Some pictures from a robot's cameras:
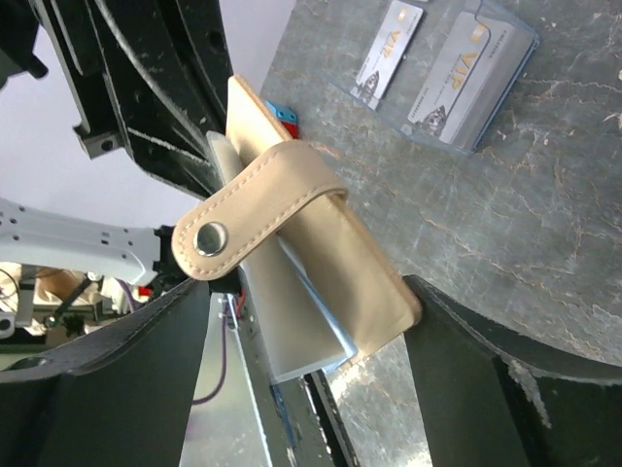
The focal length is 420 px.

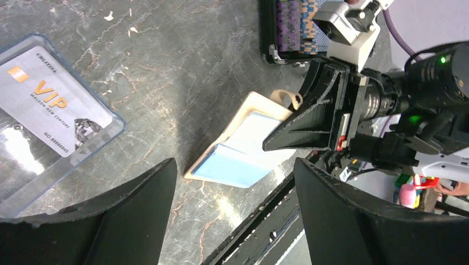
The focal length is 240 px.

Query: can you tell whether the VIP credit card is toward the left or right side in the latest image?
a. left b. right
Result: a.
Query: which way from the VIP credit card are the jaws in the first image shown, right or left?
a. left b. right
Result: a.
